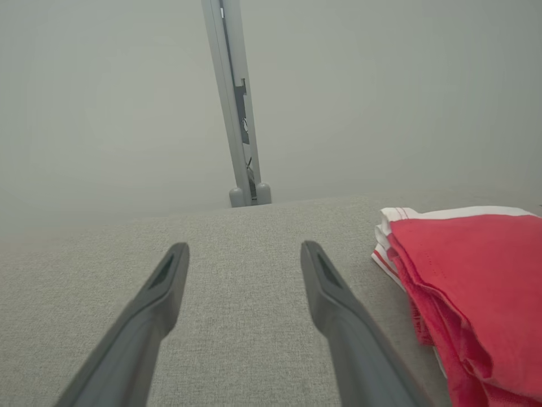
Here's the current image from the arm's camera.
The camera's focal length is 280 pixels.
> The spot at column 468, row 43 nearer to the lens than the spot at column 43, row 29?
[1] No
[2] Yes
[1] No
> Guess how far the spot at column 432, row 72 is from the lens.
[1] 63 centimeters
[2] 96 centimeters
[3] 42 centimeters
[1] 63 centimeters
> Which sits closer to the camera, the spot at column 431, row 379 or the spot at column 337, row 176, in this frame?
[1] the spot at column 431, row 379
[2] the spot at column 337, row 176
[1] the spot at column 431, row 379
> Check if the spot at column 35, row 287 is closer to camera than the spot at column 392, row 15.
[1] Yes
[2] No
[1] Yes
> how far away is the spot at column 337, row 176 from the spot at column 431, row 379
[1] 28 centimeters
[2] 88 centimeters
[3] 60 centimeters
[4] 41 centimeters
[3] 60 centimeters
